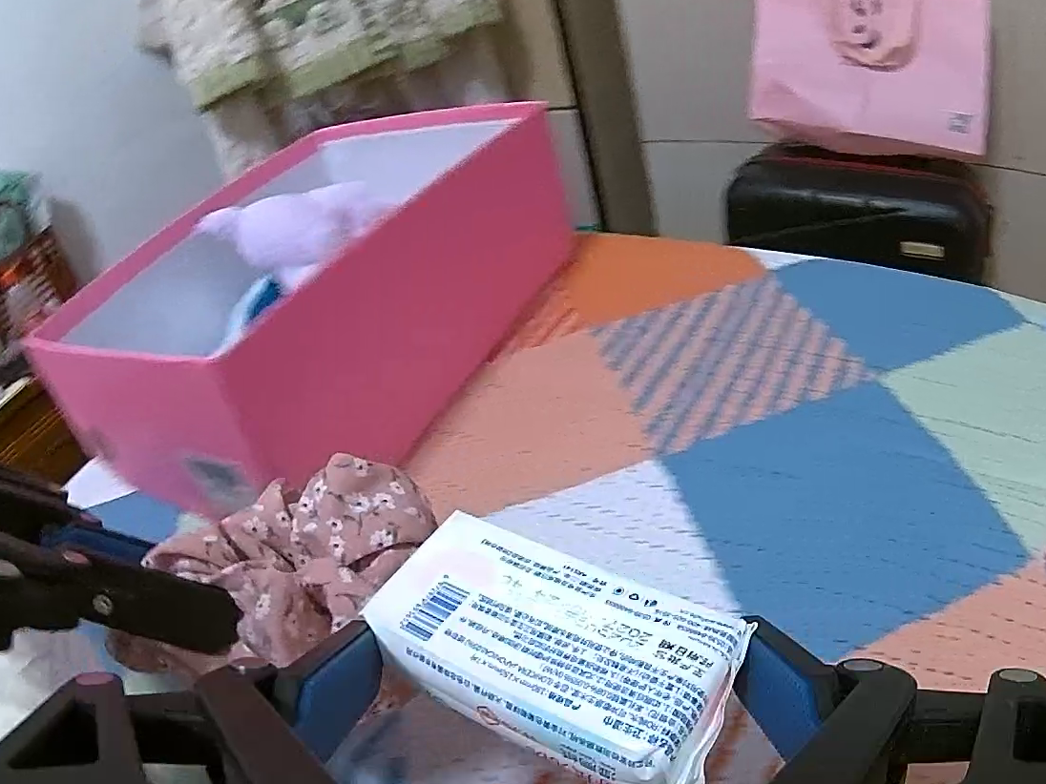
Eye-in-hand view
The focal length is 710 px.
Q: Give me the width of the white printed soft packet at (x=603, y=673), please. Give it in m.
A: 0.039
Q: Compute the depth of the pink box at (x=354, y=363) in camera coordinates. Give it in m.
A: 0.300
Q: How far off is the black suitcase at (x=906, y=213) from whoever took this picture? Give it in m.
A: 0.753
